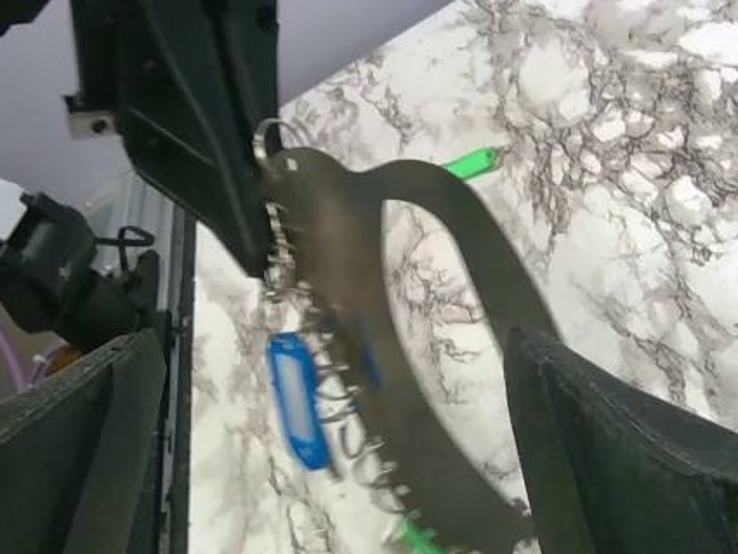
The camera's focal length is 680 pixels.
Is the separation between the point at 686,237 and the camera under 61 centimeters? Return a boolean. true
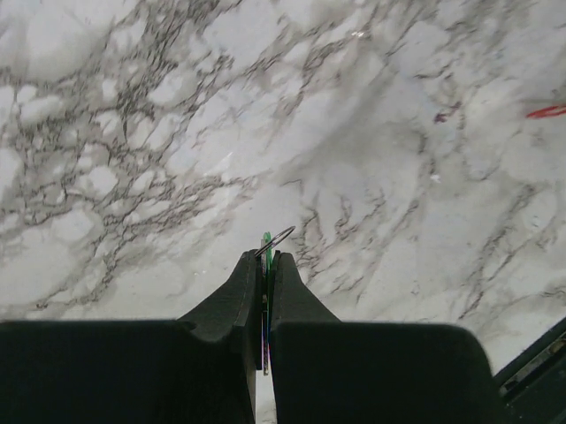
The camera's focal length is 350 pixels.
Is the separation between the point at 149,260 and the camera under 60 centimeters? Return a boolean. true
